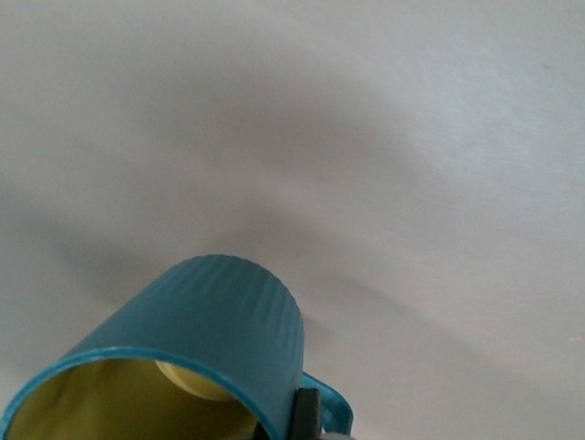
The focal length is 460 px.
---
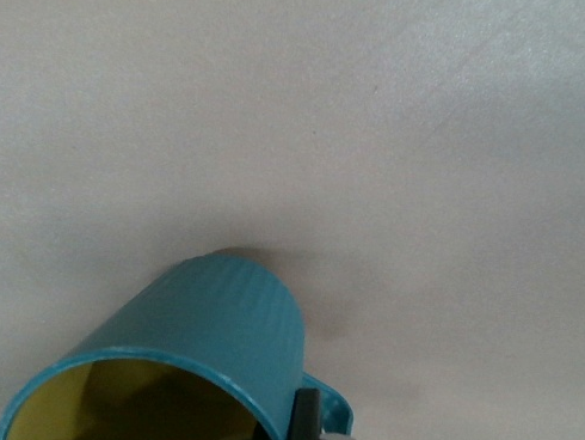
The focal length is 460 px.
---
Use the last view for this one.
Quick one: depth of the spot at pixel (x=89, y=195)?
0.213 m

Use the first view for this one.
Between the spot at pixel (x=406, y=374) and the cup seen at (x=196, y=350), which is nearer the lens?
the cup seen at (x=196, y=350)

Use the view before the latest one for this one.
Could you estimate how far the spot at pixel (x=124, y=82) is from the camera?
0.258 m

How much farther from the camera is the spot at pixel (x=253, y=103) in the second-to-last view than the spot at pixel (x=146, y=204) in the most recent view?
0.039 m

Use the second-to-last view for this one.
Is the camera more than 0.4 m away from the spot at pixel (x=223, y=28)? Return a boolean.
false

